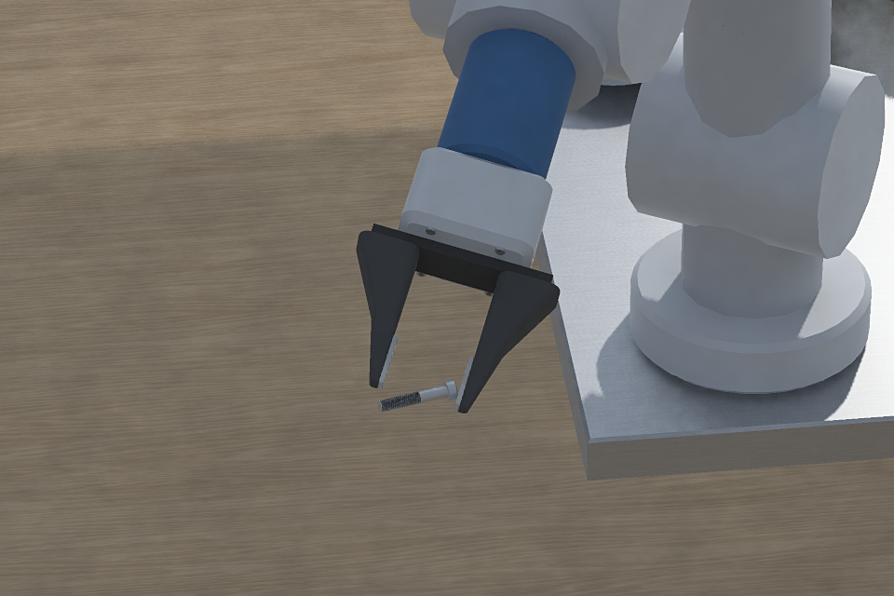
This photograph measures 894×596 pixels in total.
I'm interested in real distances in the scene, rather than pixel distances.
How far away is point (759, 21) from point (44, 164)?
1.780m

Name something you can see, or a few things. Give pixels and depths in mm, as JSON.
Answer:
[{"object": "bolt", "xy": [420, 397], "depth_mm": 1640}]

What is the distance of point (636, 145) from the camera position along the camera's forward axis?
1.990 meters

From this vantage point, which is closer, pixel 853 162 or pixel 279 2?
pixel 853 162

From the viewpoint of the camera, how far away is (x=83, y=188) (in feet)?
11.678

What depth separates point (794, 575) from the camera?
3.029m

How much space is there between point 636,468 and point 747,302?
0.115m

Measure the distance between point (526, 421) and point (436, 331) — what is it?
0.167 meters

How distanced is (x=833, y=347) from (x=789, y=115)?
15.1 centimetres

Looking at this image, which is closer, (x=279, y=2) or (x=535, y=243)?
(x=535, y=243)

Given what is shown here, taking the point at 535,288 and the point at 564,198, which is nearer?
the point at 535,288

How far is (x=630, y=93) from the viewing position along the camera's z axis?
2311mm

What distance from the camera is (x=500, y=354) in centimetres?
165.6

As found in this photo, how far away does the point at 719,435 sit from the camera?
2.005m

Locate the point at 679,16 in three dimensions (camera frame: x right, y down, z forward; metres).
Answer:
(0.119, -0.144, 1.815)

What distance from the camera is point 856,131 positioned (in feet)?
6.512

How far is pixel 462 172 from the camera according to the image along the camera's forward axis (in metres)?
1.687

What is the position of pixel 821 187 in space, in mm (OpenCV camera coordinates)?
(206, -61, 1950)
